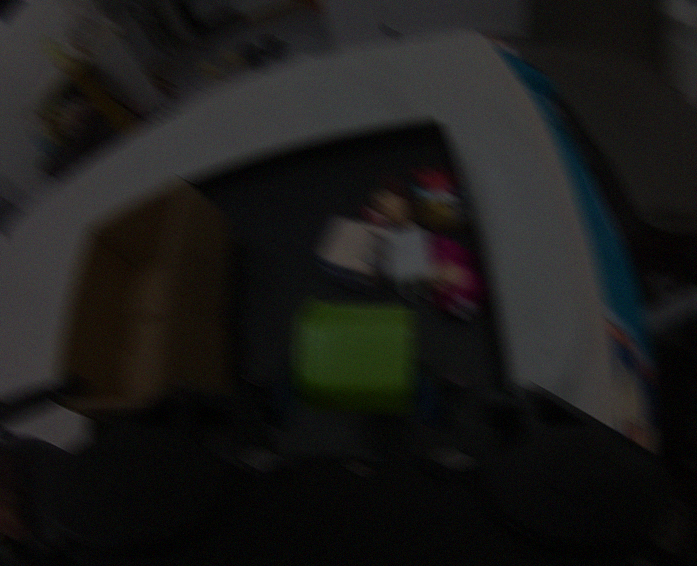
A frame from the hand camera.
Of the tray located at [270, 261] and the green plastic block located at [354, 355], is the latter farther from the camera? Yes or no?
no
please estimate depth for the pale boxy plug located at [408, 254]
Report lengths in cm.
The pale boxy plug located at [408, 254] sits about 26.2 centimetres away.
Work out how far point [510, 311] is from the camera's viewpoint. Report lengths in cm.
Roughly 23.8 centimetres.
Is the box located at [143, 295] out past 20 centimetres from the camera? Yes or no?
yes
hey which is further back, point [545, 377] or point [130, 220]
The more distant is point [130, 220].
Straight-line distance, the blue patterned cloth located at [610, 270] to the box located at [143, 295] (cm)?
About 47.0 centimetres.
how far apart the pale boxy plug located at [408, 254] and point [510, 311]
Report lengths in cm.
The distance is about 9.5 centimetres.
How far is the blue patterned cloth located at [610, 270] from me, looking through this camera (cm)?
Close to 22.8 centimetres.
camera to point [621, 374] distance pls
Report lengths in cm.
18.9 centimetres.
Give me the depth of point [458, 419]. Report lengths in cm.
Maybe 7.3 centimetres.
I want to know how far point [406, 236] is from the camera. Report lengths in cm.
Point [406, 236] sits about 26.9 centimetres away.
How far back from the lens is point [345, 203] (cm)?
Its depth is about 31.8 centimetres.
